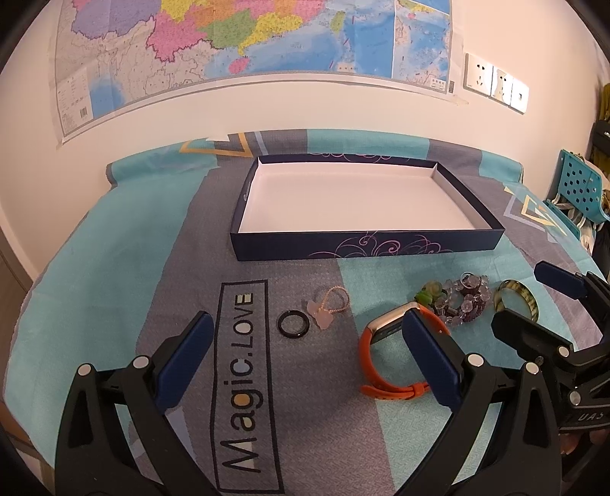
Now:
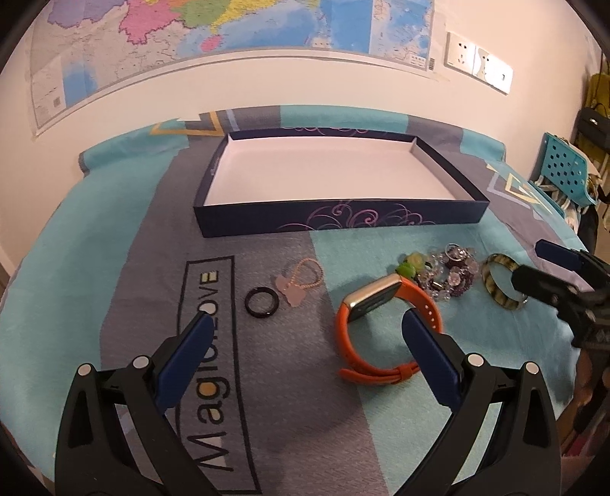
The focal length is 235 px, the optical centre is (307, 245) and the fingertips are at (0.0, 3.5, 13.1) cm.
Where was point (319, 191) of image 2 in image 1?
[347, 220]
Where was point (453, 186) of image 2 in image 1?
[471, 212]
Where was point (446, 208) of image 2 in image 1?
[463, 237]
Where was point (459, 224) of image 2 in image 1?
[475, 251]
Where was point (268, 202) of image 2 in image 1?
[300, 232]
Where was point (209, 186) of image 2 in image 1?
[243, 211]
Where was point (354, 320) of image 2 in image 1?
[376, 342]
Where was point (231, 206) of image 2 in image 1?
[266, 235]
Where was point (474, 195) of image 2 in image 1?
[491, 222]
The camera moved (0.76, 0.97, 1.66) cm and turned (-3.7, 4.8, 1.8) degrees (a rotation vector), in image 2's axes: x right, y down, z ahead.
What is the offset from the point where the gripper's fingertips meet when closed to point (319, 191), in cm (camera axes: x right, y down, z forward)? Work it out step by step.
Match in image 1: (347, 220)
Lens distortion: small
Corrected for the turn = (347, 220) rotated by (3.7, -4.8, -1.8) degrees = (326, 204)
Parallax in y = 204 - 191 = 13 px
Pixels from centre = 204 - 245 = -41 px
Depth = (focal length * move down - pixels from centre * move ahead) / parallax = (235 * 0.97 - (-41) * 1.66) / 13 = (227.95 - (-68.06)) / 13 = 296.01 / 13 = 22.8 cm
Right of the camera ≈ 1.3 cm
Down from the camera ≈ -5.4 cm
From the fingertips = (right, down, depth) - fingertips = (1.3, -5.4, 22.8) - (0.0, 3.5, 13.1) = (1.3, -8.9, 9.7) cm
Would closing now pinch that exact spot? no
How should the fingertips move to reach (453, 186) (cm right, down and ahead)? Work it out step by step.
Match in image 1: (471, 212)
Lens distortion: too large to triangulate
Depth ≈ 25.8 cm
Right of the camera ≈ 19.2 cm
Down from the camera ≈ -7.9 cm
From the fingertips = (right, down, depth) - fingertips = (19.2, -7.9, 25.8) - (0.0, 3.5, 13.1) = (19.2, -11.4, 12.7) cm
Would closing now pinch that exact spot? no
